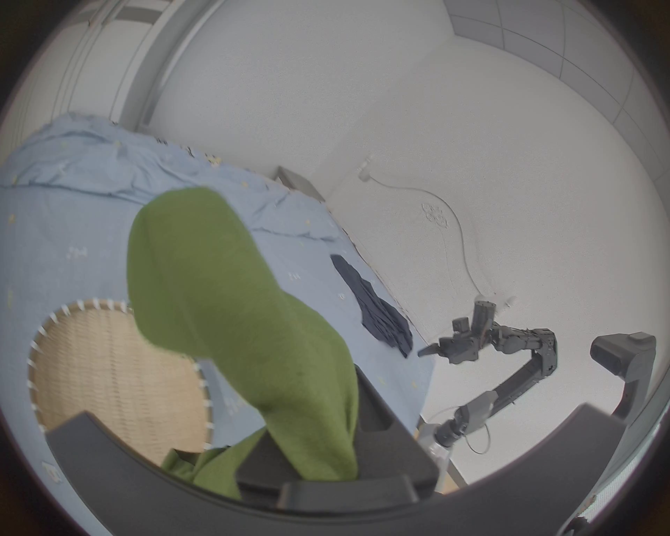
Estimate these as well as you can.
distance camera the spot at <422, 330>
(Unit: millimetres) Tell me briefly. -> 1052 mm from the camera.
distance camera the spot at <415, 193>
(Unit: millimetres) Tell me briefly. -> 1108 mm from the camera.
distance camera the spot at <396, 229>
(Unit: millimetres) Tell me briefly. -> 1181 mm from the camera.
distance camera the spot at <384, 173>
(Unit: millimetres) Tell me briefly. -> 1247 mm from the camera.
distance camera the spot at <278, 235>
(Unit: millimetres) Tell me briefly. -> 730 mm from the camera.
distance camera the spot at <368, 203>
(Unit: millimetres) Tell me briefly. -> 1313 mm from the camera.
Give me the depth of the spot at <330, 278>. (Unit: millimetres) Tell me briefly. -> Around 779 mm.
Distance between the spot at <384, 173> and the spot at <422, 330> please
(Unit: millimetres) Tell me briefly. -> About 1142 mm, straight-line.
